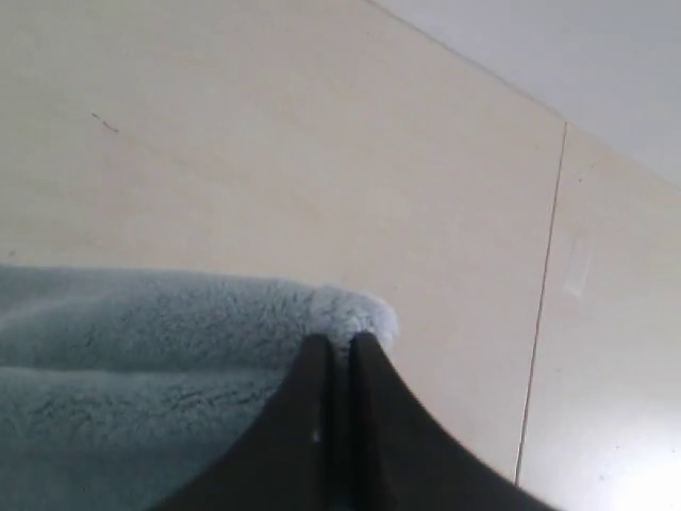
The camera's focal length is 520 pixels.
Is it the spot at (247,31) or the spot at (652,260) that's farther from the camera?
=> The spot at (652,260)
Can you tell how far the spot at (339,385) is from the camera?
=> About 0.103 meters
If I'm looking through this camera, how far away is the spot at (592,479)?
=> About 0.594 meters
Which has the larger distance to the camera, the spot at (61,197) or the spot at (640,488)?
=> The spot at (640,488)
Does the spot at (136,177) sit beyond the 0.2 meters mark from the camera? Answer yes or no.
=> Yes
